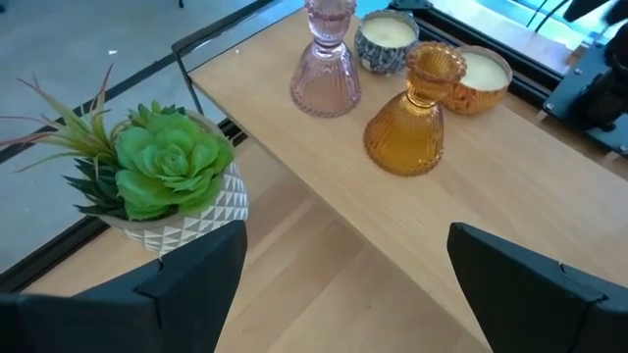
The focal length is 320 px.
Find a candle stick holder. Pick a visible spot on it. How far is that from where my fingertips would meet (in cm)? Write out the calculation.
Where the fingertips would meet: pixel (346, 235), depth ≈ 11.0 cm
Candle stick holder: pixel (404, 128), depth ≈ 24.8 cm
Ahead = object depth - fingertip depth = 24.8 - 11.0 = 13.8 cm
Right of the fingertips ≈ 5.9 cm
Down from the fingertips ≈ -5.9 cm
Straight-line distance = sqrt(ahead^2 + right^2 + down^2) = sqrt(13.8^2 + 5.9^2 + (-5.9)^2) = 16.1 cm
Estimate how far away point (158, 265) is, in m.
0.071
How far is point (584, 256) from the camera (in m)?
0.242
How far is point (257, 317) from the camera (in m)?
0.349
